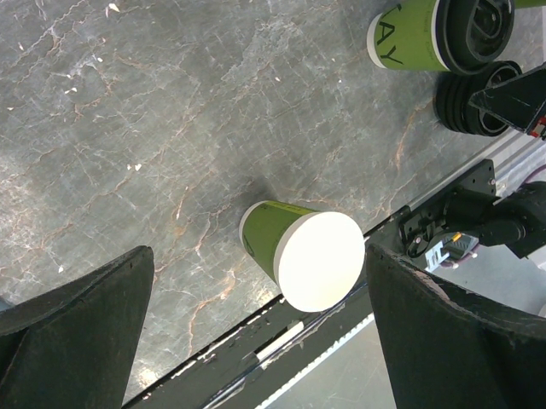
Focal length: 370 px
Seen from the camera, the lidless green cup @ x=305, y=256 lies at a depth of 30cm.
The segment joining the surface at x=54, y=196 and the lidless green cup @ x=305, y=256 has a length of 21cm.
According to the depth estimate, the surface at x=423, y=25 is 34cm from the camera.
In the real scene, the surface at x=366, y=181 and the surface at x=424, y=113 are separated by 12cm, point to point.
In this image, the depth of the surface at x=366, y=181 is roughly 47cm.
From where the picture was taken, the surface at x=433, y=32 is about 33cm away.
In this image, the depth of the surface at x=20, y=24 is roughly 26cm.
